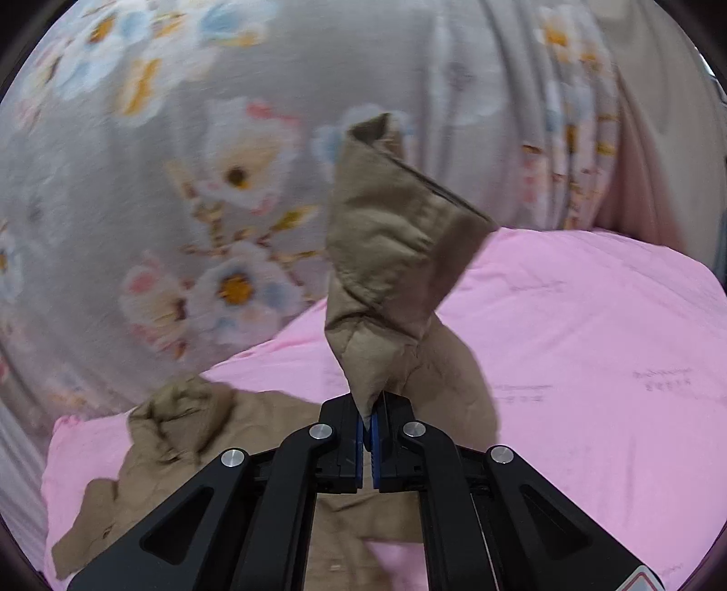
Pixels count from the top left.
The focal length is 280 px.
Check whether the distance from the camera to the spot at pixel 256,96 exceeds 700 millimetres.
Options: No | Yes
No
Work out which of the spot at pixel 387,102 and the spot at pixel 383,449 is closer to the camera.
Options: the spot at pixel 387,102 | the spot at pixel 383,449
the spot at pixel 383,449
Tell me if the spot at pixel 492,209 is nearer to the camera than 310 millimetres.
Options: Yes | No
No
So which is further, the spot at pixel 562,455 or the spot at pixel 296,164?
Options: the spot at pixel 296,164 | the spot at pixel 562,455
the spot at pixel 296,164
I'd like to know the distance between the spot at pixel 492,209 and the spot at pixel 296,164.
Options: 1674 millimetres | 367 millimetres | 784 millimetres
367 millimetres
How far is the spot at pixel 387,102 from the spot at pixel 256,96?
Options: 200 millimetres | 92 millimetres
200 millimetres
